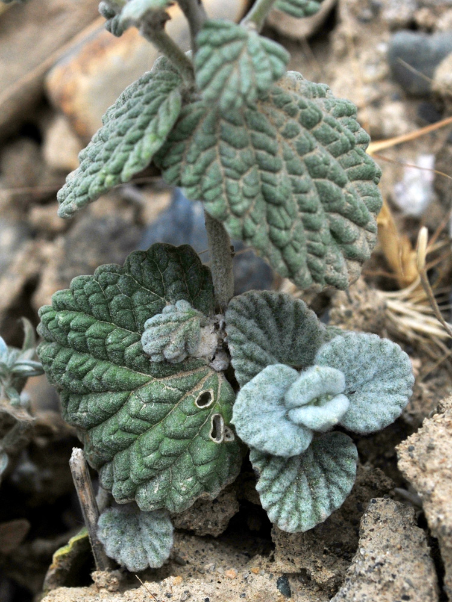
Query: Between the plant stem near [88, 506] and the small leaf cluster near [307, 402], what's the distance?
Result: 39 mm
Query: What's the span of the plant stem near [88, 506] along its longest direction?
Result: 19 mm
Query: How wide is the plant stem near [88, 506], for grasping purposes?
Result: 2 mm
Query: Can you estimate how wide the small leaf cluster near [307, 402] actually is?
Result: 24 mm
